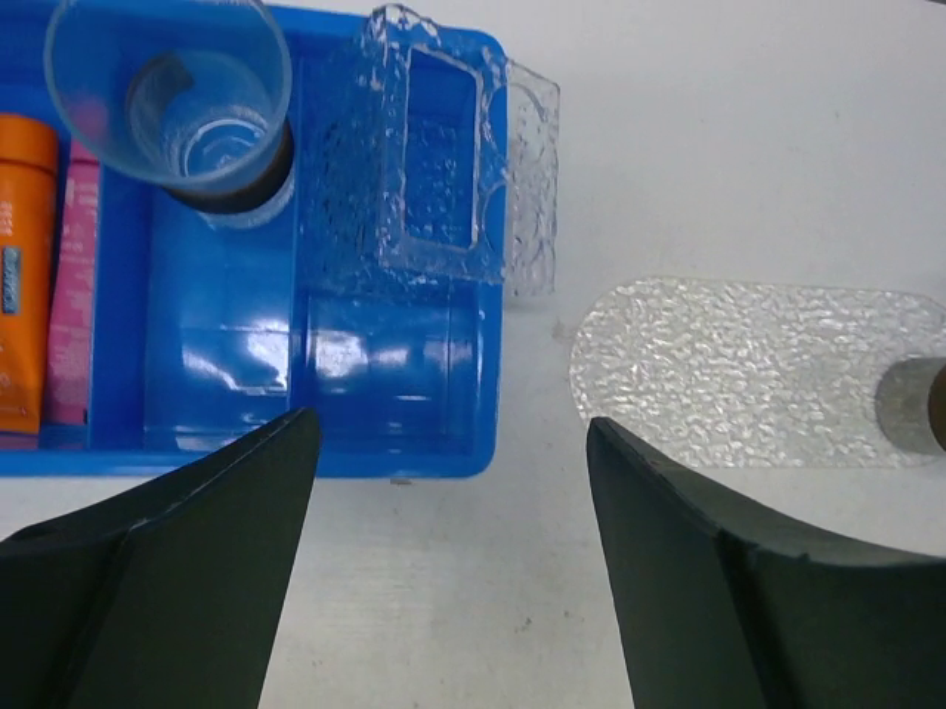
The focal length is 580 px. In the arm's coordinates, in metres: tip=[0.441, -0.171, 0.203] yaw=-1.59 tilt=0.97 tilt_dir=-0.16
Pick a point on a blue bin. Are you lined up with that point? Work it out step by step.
Blue bin: pixel (225, 331)
Going straight down, the gripper lands at: (401, 412)
Offset right in the picture ≈ -0.096 m
Offset up in the picture ≈ 0.043 m
Picture right, in the arm's axes = (cos(yaw), sin(yaw)) = (cos(-1.59), sin(-1.59)) = (-0.019, -1.000)
Picture up, in the arm's axes = (-sin(yaw), cos(yaw)) = (1.000, -0.019)
Move = offset right × picture right + offset up × picture up = -0.096 × (-0.019, -1.000) + 0.043 × (1.000, -0.019) = (0.045, 0.095) m
Goal = tip + move = (0.441, -0.171) + (0.045, 0.095) = (0.486, -0.076) m
Length of the move = √(0.045² + 0.095²) = 0.105 m
Lined up (within 0.02 m)? 0.105 ≥ 0.02, so no
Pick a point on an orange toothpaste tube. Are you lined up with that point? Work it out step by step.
Orange toothpaste tube: pixel (27, 141)
Going straight down, the gripper lands at: (401, 412)
Offset right in the picture ≈ -0.182 m
Offset up in the picture ≈ 0.129 m
Picture right, in the arm's axes = (cos(yaw), sin(yaw)) = (cos(-1.59), sin(-1.59)) = (-0.019, -1.000)
Picture up, in the arm's axes = (-sin(yaw), cos(yaw)) = (1.000, -0.019)
Move = offset right × picture right + offset up × picture up = -0.182 × (-0.019, -1.000) + 0.129 × (1.000, -0.019) = (0.132, 0.180) m
Goal = tip + move = (0.441, -0.171) + (0.132, 0.180) = (0.573, 0.009) m
Length of the move = √(0.132² + 0.180²) = 0.223 m
Lined up (within 0.02 m)? 0.223 ≥ 0.02, so no
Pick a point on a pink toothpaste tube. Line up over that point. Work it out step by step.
Pink toothpaste tube: pixel (70, 321)
Going straight down, the gripper lands at: (401, 412)
Offset right in the picture ≈ -0.163 m
Offset up in the picture ≈ 0.044 m
Picture right, in the arm's axes = (cos(yaw), sin(yaw)) = (cos(-1.59), sin(-1.59)) = (-0.019, -1.000)
Picture up, in the arm's axes = (-sin(yaw), cos(yaw)) = (1.000, -0.019)
Move = offset right × picture right + offset up × picture up = -0.163 × (-0.019, -1.000) + 0.044 × (1.000, -0.019) = (0.047, 0.162) m
Goal = tip + move = (0.441, -0.171) + (0.047, 0.162) = (0.488, -0.009) m
Length of the move = √(0.047² + 0.162²) = 0.169 m
Already lined up (within 0.02 m)? 0.169 ≥ 0.02, so no
